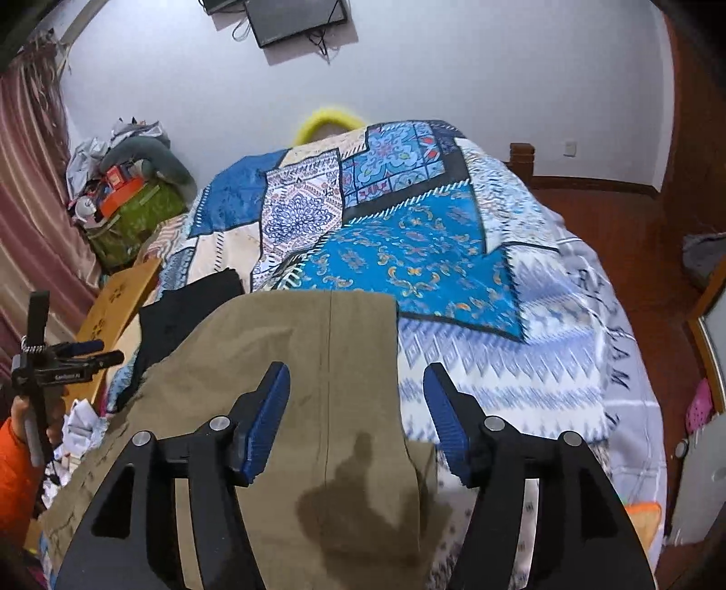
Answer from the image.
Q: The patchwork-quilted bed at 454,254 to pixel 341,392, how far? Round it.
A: The straight-line distance between the patchwork-quilted bed at 454,254 and pixel 341,392 is 0.22 m.
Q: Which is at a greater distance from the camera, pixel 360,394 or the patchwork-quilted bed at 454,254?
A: Comparing the patchwork-quilted bed at 454,254 and pixel 360,394, the more distant object is the patchwork-quilted bed at 454,254.
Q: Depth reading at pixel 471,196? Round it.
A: The distance between the lens and pixel 471,196 is 0.35 m.
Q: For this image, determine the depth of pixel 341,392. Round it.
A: Seen from the camera, pixel 341,392 lies at a depth of 0.21 m.
